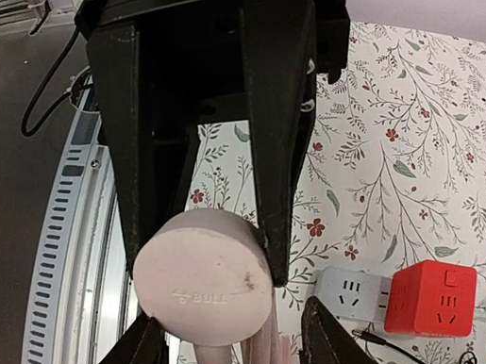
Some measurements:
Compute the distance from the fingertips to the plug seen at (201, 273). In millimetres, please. 33
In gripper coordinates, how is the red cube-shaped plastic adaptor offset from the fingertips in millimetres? right 155, down 101 and forward 64
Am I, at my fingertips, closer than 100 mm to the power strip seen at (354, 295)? no
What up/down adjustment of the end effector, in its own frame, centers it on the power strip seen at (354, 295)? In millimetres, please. down 141
